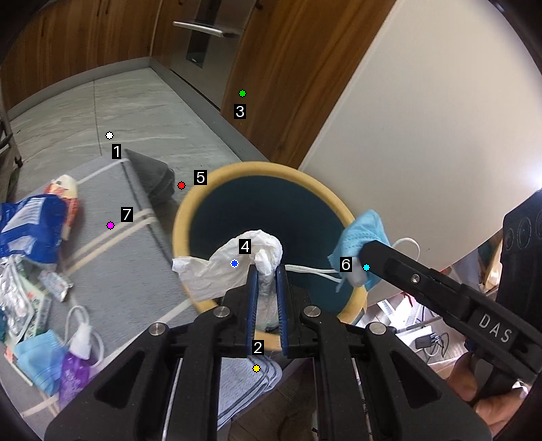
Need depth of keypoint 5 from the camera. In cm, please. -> 56.4 centimeters
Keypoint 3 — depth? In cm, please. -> 54.5 centimeters
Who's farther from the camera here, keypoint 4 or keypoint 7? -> Keypoint 7
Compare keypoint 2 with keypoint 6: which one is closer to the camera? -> Keypoint 6
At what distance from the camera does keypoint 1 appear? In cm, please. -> 57.8 centimeters
